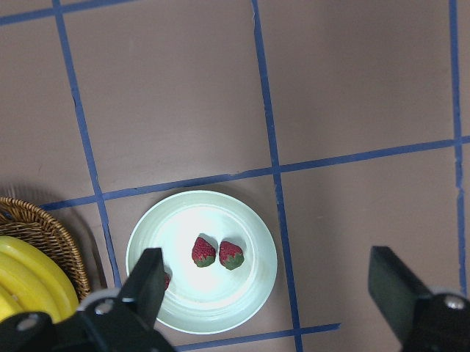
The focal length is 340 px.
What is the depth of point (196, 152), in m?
0.501
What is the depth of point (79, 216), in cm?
51.0
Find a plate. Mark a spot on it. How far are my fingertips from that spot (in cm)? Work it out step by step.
Where the fingertips would meet: pixel (265, 257), depth ≈ 15.9 cm
Plate: pixel (209, 300), depth ≈ 51.9 cm
Ahead = object depth - fingertip depth = 51.9 - 15.9 = 36.0 cm
Right of the fingertips ≈ -5.8 cm
Down from the fingertips ≈ 15.2 cm
Distance = √(ahead² + right² + down²) = √(36.0² + (-5.8)² + 15.2²) = 39.5 cm
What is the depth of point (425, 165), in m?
0.503
